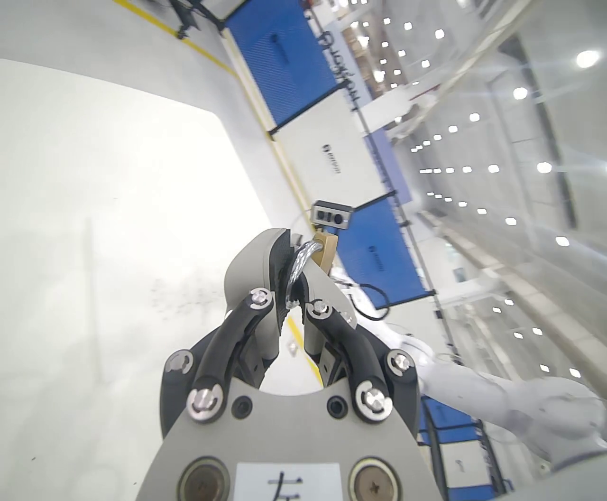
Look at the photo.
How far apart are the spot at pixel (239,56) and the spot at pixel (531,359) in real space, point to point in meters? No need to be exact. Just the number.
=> 8.1
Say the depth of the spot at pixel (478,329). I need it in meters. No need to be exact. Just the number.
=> 5.3
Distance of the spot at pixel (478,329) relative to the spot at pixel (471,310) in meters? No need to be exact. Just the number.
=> 0.6
